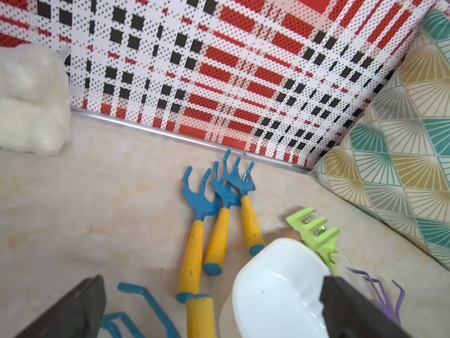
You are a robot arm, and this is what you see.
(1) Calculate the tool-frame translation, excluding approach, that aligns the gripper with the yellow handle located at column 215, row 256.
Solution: Right: 0.6 cm, down: 16.2 cm.
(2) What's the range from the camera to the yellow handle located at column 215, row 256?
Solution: 31.1 cm.
